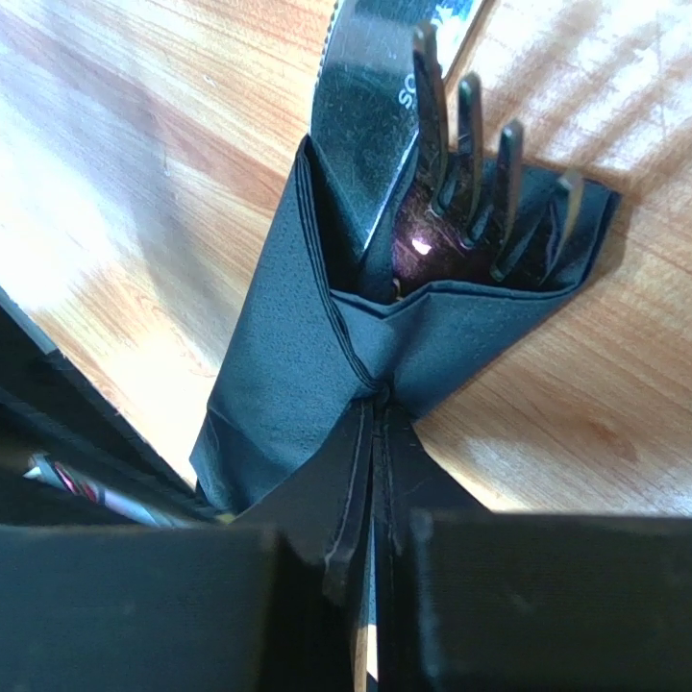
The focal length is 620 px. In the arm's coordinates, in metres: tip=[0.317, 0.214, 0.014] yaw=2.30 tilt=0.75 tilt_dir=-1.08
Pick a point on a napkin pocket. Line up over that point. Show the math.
Napkin pocket: pixel (301, 359)
Going straight down, the gripper lands at: (386, 402)
Offset right in the picture ~ -0.017 m
Offset up in the picture ~ 0.013 m
Picture right, in the arm's axes = (cos(yaw), sin(yaw)) = (cos(2.30), sin(2.30)) = (-0.666, 0.746)
Picture up, in the arm's axes = (-sin(yaw), cos(yaw)) = (-0.746, -0.666)
Move = offset right * picture right + offset up * picture up = -0.017 * (-0.666, 0.746) + 0.013 * (-0.746, -0.666) = (0.002, -0.021) m
New position = tip + move = (0.317, 0.214) + (0.002, -0.021) = (0.319, 0.193) m
Distance to move = sqrt(0.002**2 + (-0.021)**2) = 0.021 m
Lined up already (within 0.02 m)? 0.021 >= 0.02, so no
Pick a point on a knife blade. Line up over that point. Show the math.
Knife blade: pixel (367, 86)
Going straight down, the gripper lands at: (386, 402)
Offset right in the picture ~ 0.001 m
Offset up in the picture ~ 0.077 m
Picture right, in the arm's axes = (cos(yaw), sin(yaw)) = (cos(2.30), sin(2.30)) = (-0.666, 0.746)
Picture up, in the arm's axes = (-sin(yaw), cos(yaw)) = (-0.746, -0.666)
Move = offset right * picture right + offset up * picture up = 0.001 * (-0.666, 0.746) + 0.077 * (-0.746, -0.666) = (-0.058, -0.051) m
New position = tip + move = (0.317, 0.214) + (-0.058, -0.051) = (0.259, 0.163) m
Distance to move = sqrt((-0.058)**2 + (-0.051)**2) = 0.077 m
Lined up already (within 0.02 m)? 0.077 >= 0.02, so no
